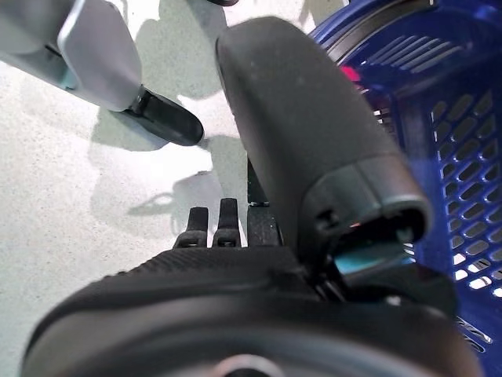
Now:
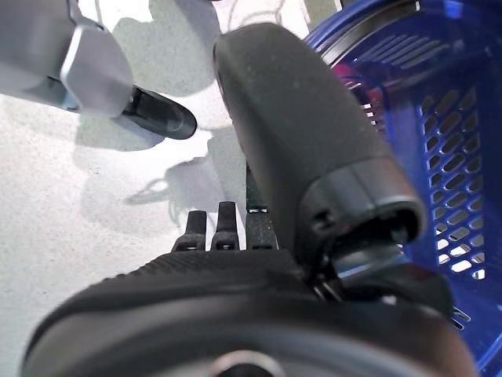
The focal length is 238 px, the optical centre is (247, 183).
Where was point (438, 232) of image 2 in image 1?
[454, 246]
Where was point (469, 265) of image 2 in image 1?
[489, 281]
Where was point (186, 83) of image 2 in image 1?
[195, 88]
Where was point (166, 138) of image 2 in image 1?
[172, 143]
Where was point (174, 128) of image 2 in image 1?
[180, 133]
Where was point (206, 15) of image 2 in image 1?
[219, 21]
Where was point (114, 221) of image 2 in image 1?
[115, 225]
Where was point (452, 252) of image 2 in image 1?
[470, 267]
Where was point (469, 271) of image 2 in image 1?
[489, 288]
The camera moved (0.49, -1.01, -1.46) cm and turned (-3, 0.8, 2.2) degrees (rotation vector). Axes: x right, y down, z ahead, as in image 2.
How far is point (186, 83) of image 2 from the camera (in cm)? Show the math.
In image 1: (195, 88)
Lens distortion: small
Corrected for the turn = (195, 88) rotated by (3, -0.8, -2.2) degrees = (186, 75)
Parallax in y = 75 − 83 = -8 px, too small to triangulate
Depth by eye ≈ 46.0 cm
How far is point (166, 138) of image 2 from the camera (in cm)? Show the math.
In image 1: (172, 143)
Lens distortion: small
Corrected for the turn = (172, 143) rotated by (3, -0.8, -2.2) degrees = (166, 133)
Parallax in y = 133 − 138 = -5 px, too small to triangulate
Depth by eye ≈ 47.1 cm
